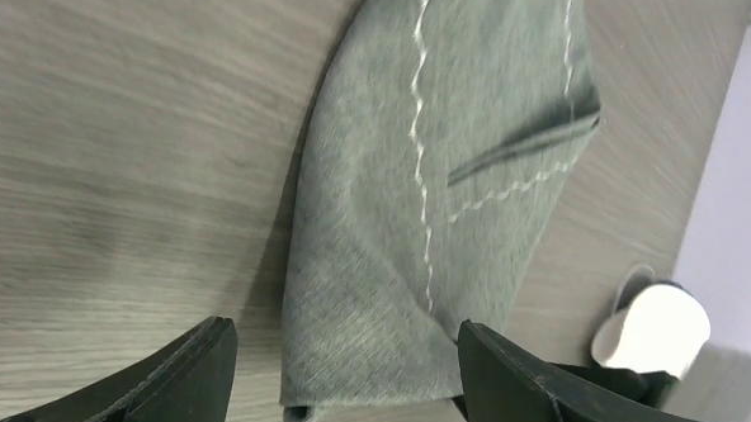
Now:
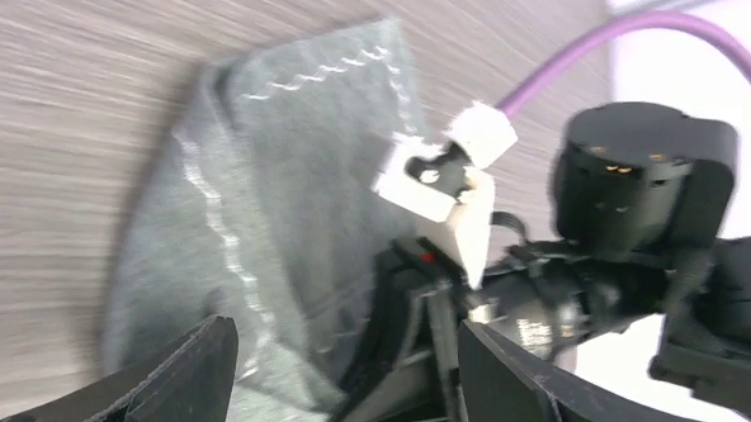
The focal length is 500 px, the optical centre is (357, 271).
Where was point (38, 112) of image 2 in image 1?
out of view
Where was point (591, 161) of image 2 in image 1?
moved
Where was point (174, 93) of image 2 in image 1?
out of view
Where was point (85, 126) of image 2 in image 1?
out of view
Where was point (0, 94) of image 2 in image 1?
out of view
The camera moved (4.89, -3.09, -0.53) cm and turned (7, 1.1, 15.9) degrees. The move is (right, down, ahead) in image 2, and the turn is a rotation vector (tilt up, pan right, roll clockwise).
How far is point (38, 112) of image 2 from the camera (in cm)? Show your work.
In image 1: out of view, so can't triangulate
Depth by eye ≈ 18.8 cm
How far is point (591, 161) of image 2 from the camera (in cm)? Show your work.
In image 1: it moved, so can't triangulate
Depth by eye ≈ 20.4 cm
